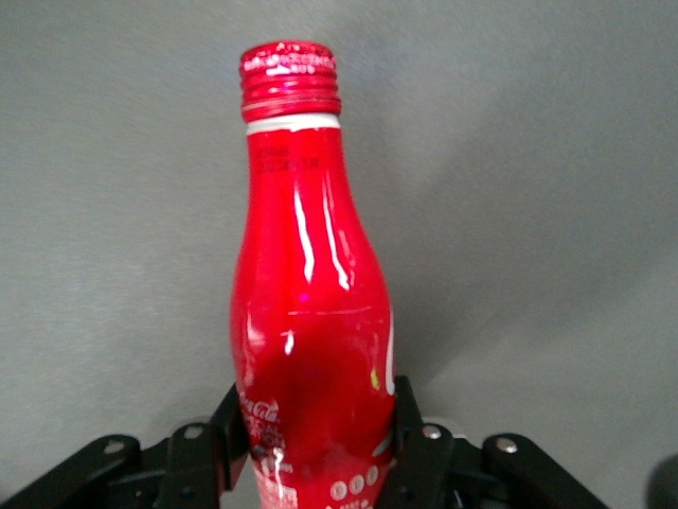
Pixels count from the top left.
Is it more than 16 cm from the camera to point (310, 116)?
No.
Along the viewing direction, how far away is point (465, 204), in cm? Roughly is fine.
Roughly 15 cm.
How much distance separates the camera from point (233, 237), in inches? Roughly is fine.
Roughly 6 in.
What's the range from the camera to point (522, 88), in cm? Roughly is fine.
Roughly 15 cm.
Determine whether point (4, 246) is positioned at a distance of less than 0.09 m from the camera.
No.
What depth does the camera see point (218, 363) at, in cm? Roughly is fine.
Roughly 16 cm.
